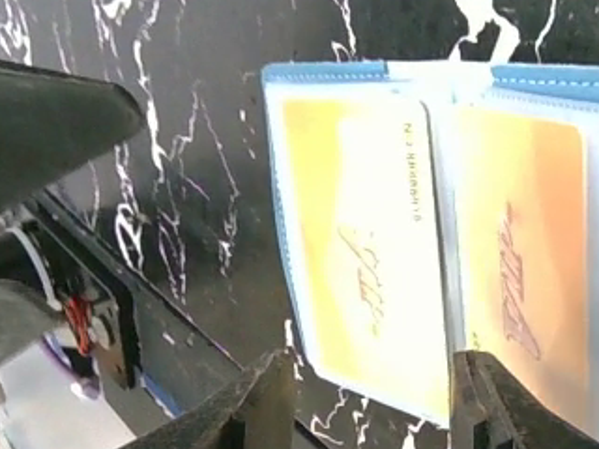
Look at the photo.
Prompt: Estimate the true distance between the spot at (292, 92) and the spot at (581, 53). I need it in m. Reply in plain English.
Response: Best guess: 0.084 m.

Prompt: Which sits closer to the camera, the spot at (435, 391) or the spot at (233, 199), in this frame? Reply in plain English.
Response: Pretty sure it's the spot at (435, 391).

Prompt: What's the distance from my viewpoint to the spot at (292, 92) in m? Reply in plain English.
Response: 0.206 m, roughly.

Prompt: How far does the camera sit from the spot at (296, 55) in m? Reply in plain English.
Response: The camera is 0.224 m from the spot at (296, 55).

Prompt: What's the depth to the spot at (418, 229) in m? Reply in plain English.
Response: Close to 0.182 m.

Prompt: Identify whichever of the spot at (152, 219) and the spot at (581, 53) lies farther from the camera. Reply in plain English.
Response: The spot at (152, 219) is further.

